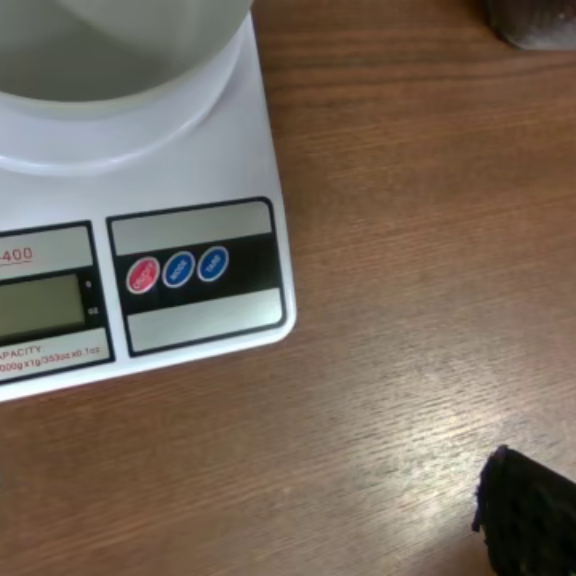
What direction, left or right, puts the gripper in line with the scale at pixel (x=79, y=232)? The answer is left.
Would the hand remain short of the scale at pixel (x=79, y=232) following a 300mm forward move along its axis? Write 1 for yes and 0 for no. 0
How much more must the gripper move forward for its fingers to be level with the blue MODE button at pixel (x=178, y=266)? 0.122m more.
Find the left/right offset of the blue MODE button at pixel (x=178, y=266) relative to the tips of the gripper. From here, 0.027m left.
